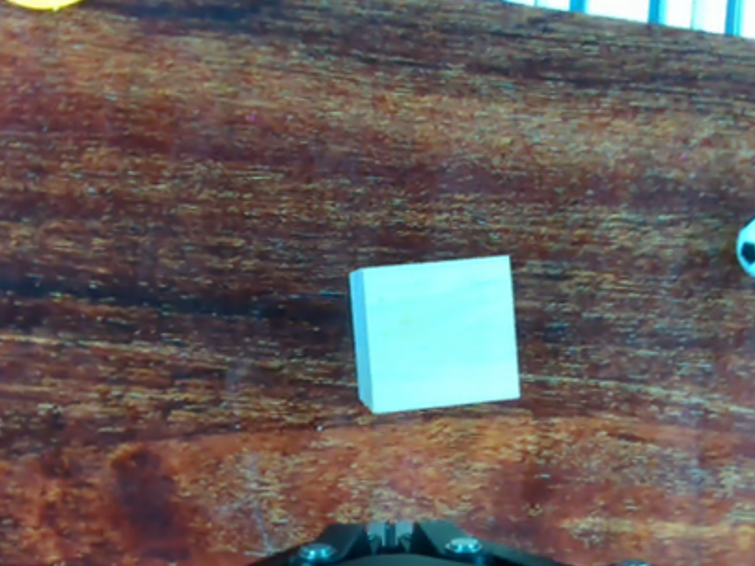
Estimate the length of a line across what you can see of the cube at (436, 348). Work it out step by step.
Real span ≈ 5.8 cm
Opposite edges: (429, 263), (441, 406)
Span in pixels = √((441 − 429)² + (406 − 263)²) = 144 px
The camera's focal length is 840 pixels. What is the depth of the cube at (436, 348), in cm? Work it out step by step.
Distance = focal length × real span / span in pixels = 840 × 5.8 / 144 = 33.8 cm
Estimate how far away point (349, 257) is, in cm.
39.3
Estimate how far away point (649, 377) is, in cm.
41.6
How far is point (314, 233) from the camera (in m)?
0.39
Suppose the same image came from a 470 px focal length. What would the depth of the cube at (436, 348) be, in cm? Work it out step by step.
Distance = focal length × real span / span in pixels = 470 × 5.8 / 144 = 18.9 cm
